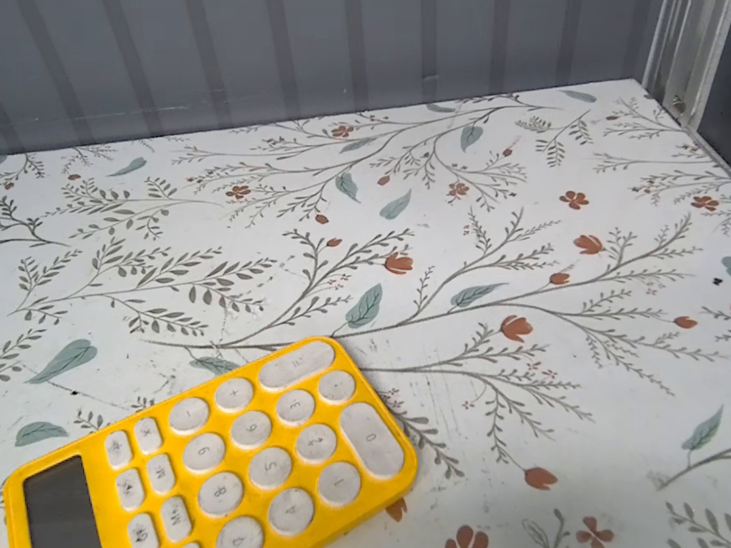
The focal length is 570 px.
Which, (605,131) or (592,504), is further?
(605,131)

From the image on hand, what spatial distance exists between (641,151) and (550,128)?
64 millimetres

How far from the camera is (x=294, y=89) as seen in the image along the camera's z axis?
0.46 m

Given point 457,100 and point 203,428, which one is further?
point 457,100

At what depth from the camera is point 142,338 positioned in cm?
29.1

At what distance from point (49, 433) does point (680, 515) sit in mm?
262

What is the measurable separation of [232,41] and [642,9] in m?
0.32

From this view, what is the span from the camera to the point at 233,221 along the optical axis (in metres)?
0.35

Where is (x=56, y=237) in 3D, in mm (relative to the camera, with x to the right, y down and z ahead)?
(-189, -20, 358)

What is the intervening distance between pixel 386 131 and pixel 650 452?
0.27 metres

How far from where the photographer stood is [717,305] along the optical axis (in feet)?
0.89

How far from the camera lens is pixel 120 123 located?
0.47 metres

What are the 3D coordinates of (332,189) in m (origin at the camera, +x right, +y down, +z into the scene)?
(-0.021, -0.051, 0.370)

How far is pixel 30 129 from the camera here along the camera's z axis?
0.47 metres

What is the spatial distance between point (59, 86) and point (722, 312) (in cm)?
47.3

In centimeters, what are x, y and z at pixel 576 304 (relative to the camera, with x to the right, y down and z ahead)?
(10.6, 1.5, 27.9)

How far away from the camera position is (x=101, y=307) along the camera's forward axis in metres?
0.31

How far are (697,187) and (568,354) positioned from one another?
16.0 centimetres

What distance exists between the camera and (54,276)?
332mm

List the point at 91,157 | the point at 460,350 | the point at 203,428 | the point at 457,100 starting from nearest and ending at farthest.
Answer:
the point at 203,428, the point at 460,350, the point at 91,157, the point at 457,100

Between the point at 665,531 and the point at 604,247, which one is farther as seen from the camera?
the point at 604,247

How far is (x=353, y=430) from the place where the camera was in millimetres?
229

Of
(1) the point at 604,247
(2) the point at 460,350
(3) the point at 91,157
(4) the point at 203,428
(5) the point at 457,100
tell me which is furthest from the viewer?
(5) the point at 457,100
